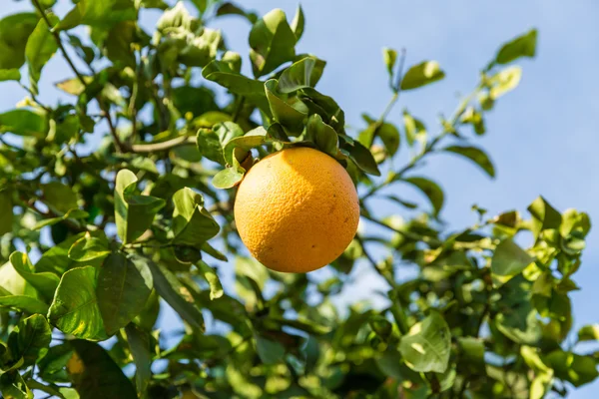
Going straight from the dark green leaf at (x=40, y=49) to the citrus leaf at (x=122, y=290) covers two hundred twenty-one millimetres.
Going straight from the orange fruit at (x=297, y=209) to the spot at (x=153, y=40) covers two hundred seventy millimetres.
Going straight from the spot at (x=550, y=249) to the spot at (x=513, y=252) covers thirty-six millimetres.
The dark green leaf at (x=40, y=49) lies at roughly seven hundred ninety-nine millimetres from the camera.
